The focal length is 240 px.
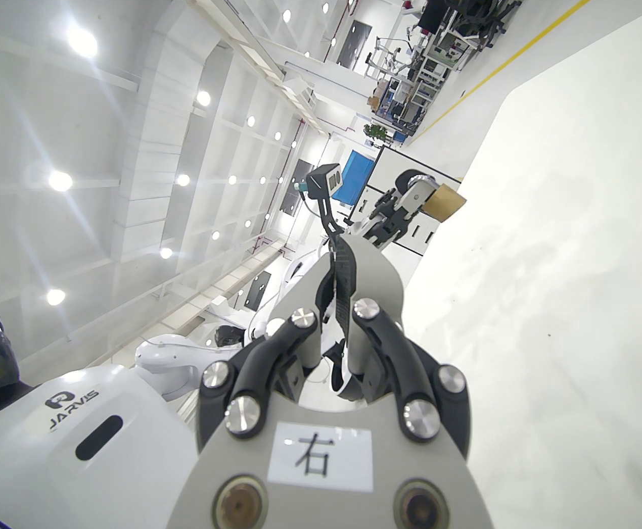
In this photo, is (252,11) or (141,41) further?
(252,11)

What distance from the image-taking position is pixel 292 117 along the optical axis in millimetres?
5840

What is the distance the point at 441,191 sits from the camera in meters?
0.27

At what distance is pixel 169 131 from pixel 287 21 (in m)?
3.15

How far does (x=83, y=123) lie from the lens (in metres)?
2.18

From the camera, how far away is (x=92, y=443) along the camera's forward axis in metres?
0.29

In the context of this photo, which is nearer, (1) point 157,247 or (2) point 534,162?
(2) point 534,162

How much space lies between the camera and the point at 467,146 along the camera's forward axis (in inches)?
99.94

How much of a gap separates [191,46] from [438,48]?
4.17 m

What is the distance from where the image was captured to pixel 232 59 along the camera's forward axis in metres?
3.46

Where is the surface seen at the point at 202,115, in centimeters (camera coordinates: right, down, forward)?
(-179.3, -227.3, 345.0)

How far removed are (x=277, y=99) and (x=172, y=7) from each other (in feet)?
9.47

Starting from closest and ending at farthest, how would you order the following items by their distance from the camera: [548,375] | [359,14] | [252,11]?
1. [548,375]
2. [252,11]
3. [359,14]

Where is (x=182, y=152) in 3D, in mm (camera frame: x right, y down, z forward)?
(-2100, -1713, 3498)

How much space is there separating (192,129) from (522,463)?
445.9 centimetres

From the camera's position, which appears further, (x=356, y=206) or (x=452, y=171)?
(x=452, y=171)

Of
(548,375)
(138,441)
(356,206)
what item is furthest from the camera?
(356,206)

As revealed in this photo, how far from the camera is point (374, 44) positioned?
17.317 feet

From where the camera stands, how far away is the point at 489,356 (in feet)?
0.98

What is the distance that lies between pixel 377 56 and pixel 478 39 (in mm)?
2772

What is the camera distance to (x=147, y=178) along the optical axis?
3.10m

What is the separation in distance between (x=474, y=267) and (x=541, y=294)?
0.15 meters

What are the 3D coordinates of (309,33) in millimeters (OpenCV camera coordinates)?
(-230, -4911, 4608)
